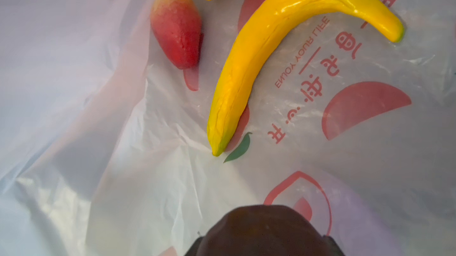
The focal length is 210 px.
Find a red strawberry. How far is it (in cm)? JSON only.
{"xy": [175, 19], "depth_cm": 21.4}
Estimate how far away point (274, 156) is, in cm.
19.5
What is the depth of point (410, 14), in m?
0.14
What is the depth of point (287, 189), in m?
0.18
